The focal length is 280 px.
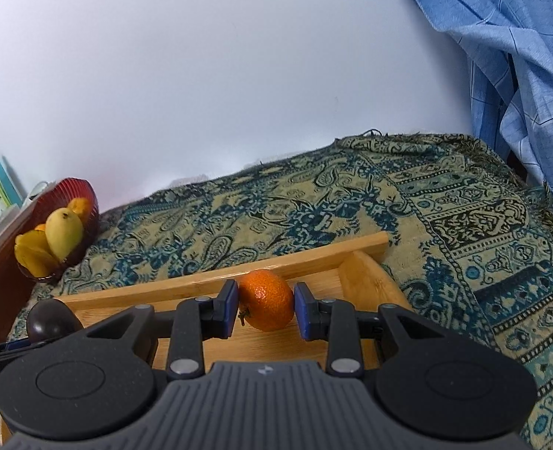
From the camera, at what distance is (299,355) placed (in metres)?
0.161

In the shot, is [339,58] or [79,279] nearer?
[79,279]

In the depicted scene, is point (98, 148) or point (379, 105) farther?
point (98, 148)

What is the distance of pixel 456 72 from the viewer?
41.1cm

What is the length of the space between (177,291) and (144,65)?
0.441 metres

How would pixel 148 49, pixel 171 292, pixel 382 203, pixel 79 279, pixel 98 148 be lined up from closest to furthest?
pixel 171 292 < pixel 382 203 < pixel 79 279 < pixel 148 49 < pixel 98 148

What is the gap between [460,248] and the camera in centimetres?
19.4

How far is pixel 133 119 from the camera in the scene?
48.1 centimetres

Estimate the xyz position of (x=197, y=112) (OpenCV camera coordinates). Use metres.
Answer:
(-0.149, -0.214, 0.479)

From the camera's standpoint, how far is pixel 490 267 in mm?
172

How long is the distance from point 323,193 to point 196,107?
1.033 feet

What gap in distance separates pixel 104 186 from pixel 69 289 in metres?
0.353

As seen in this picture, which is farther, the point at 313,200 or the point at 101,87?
the point at 101,87

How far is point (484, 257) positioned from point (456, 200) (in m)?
0.087

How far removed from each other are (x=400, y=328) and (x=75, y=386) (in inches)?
3.45

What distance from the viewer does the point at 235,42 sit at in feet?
1.327

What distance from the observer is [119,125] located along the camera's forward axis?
48.6cm

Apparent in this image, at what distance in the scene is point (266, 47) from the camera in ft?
1.350

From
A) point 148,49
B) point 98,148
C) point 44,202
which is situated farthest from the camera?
point 98,148

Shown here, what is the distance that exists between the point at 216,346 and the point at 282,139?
41.6 cm

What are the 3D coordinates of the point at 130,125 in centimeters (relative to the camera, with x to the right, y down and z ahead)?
(-30.0, -20.5, 48.8)

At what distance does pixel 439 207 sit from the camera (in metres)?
0.244

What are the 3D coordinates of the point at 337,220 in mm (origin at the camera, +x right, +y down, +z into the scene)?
(61, -4, 271)
